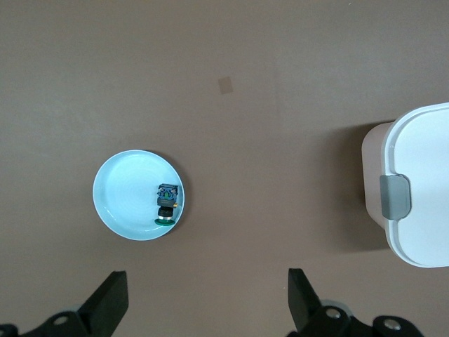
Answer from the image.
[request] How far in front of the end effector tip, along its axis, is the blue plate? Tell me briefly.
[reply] I'd say 0.389 meters.
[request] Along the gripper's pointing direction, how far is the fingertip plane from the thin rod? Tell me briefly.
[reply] I don't see the thin rod anywhere in the frame.
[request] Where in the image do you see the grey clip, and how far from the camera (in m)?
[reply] (395, 197), 0.379 meters
